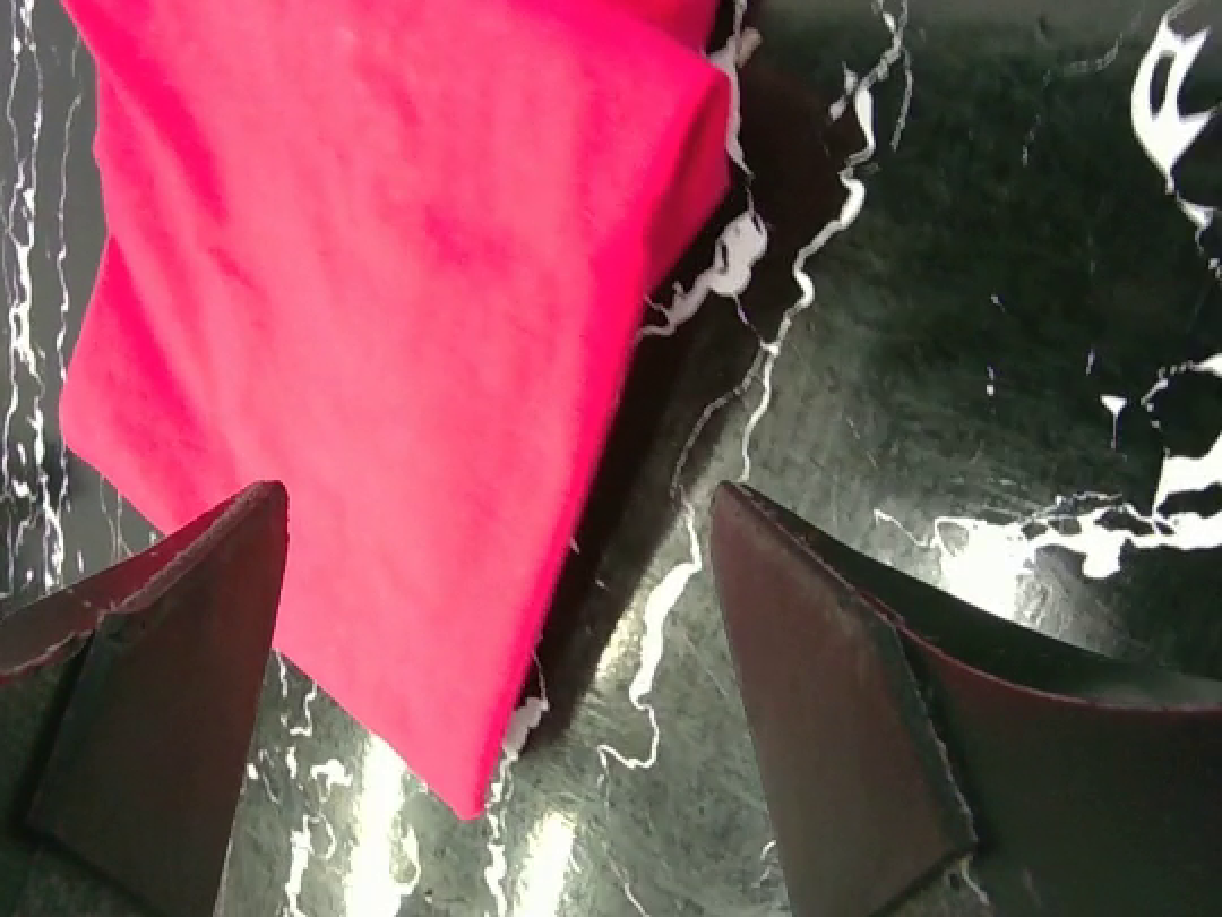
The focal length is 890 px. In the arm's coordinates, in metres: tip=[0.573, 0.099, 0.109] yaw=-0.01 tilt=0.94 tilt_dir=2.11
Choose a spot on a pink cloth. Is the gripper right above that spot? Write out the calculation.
Pink cloth: at (415, 114)
Where the gripper would land: (716, 425)
Gap right in the image ≈ -0.063 m
Gap up in the image ≈ 0.078 m
Image right, in the arm's axes = (cos(yaw), sin(yaw)) = (cos(-0.01), sin(-0.01)) = (1.000, -0.010)
Image up, in the arm's axes = (-sin(yaw), cos(yaw)) = (0.010, 1.000)
Move = gap right × image right + gap up × image up = -0.063 × (1.000, -0.010) + 0.078 × (0.010, 1.000) = (-0.062, 0.079) m
New position = tip + move = (0.573, 0.099) + (-0.062, 0.079) = (0.511, 0.178) m
Distance to move = √((-0.062)² + 0.079²) = 0.100 m
Lined up (within 0.02 m)? 0.100 ≥ 0.02, so no
